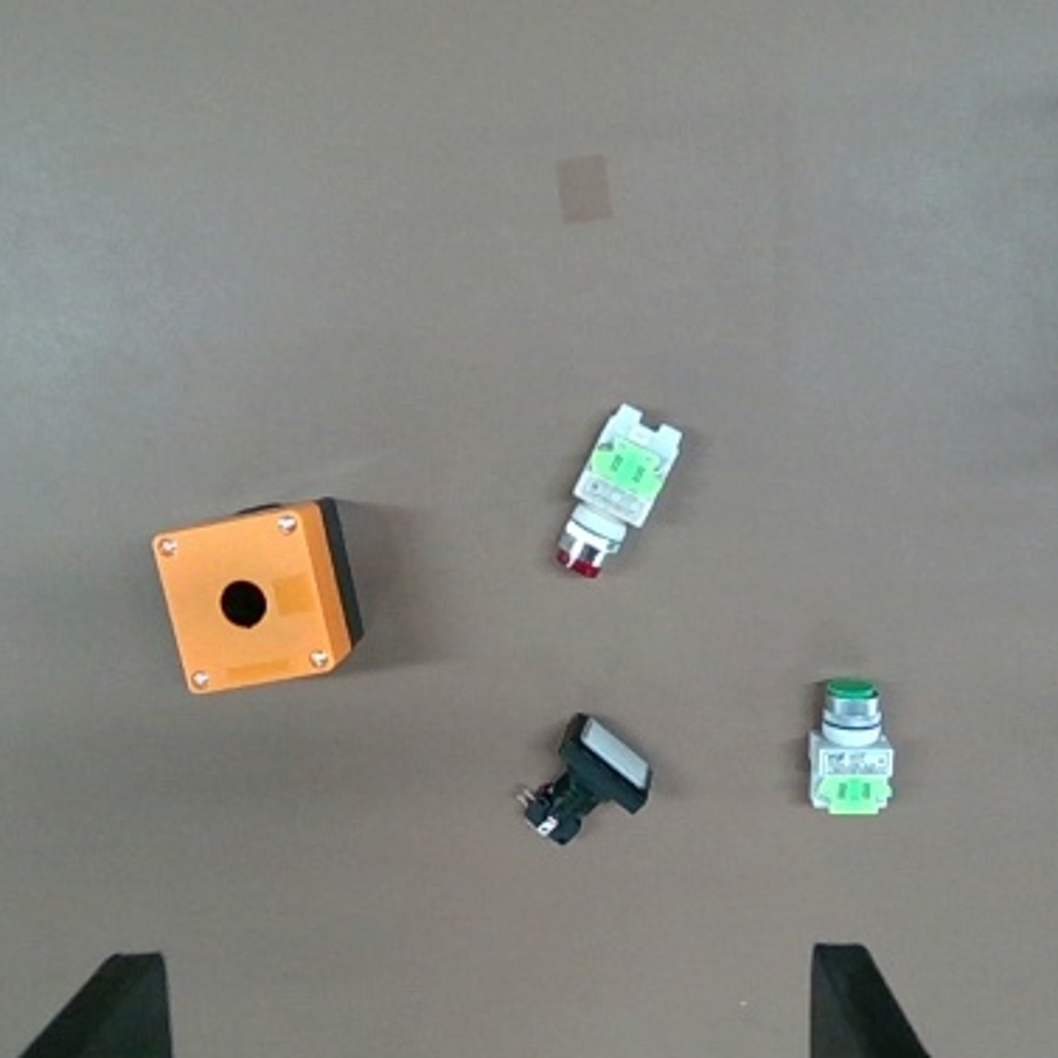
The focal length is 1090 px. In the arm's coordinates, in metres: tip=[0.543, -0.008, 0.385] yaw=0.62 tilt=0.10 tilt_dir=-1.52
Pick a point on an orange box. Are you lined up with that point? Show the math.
Orange box: at (262, 604)
Going straight down, the gripper lands at: (589, 556)
Error right in the picture ≈ -0.154 m
Error up in the picture ≈ -0.016 m
Picture right, in the arm's axes = (cos(yaw), sin(yaw)) = (cos(0.62), sin(0.62)) = (0.814, 0.581)
Picture up, in the arm's axes = (-sin(yaw), cos(yaw)) = (-0.581, 0.814)
Move = error right × picture right + error up × picture up = -0.154 × (0.814, 0.581) + (-0.016) × (-0.581, 0.814) = (-0.116, -0.102) m
Target = tip + move = (0.543, -0.008) + (-0.116, -0.102) = (0.427, -0.110) m
Distance to move = √((-0.116)² + (-0.102)²) = 0.154 m
Lined up (within 0.02 m)? 0.154 ≥ 0.02, so no
